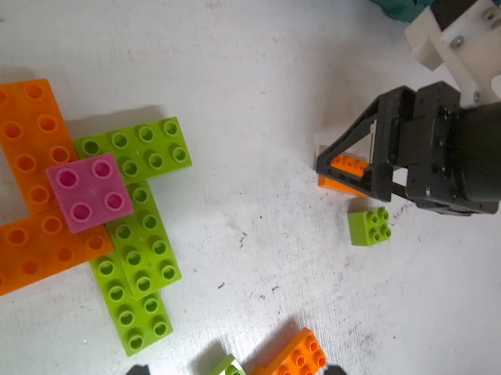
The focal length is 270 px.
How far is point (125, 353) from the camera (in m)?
0.179
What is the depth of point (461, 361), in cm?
35.7
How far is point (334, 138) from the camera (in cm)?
26.1
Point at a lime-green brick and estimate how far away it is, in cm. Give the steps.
Pixel: (368, 224)
Edge pixels: (350, 230), (387, 224)
Size in pixels = sqrt((387 - 350)^2 + (230 - 224)^2) = 37 px
Actual size: about 3.6 cm
Depth = focal length * actual size / size in pixels = 270 * 3.6 / 37 = 26.3 cm
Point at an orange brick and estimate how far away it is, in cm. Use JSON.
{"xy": [20, 105], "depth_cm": 14.0}
